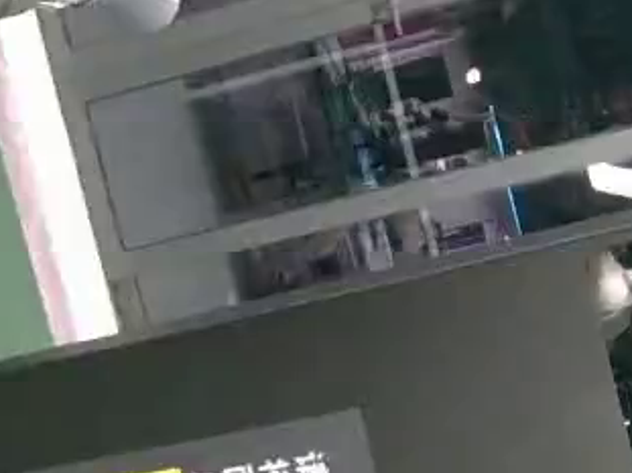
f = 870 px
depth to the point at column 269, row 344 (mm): 372
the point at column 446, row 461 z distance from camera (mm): 368
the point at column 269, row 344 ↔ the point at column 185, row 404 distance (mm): 47
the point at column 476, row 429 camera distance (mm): 364
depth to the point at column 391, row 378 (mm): 367
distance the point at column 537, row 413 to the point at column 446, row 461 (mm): 43
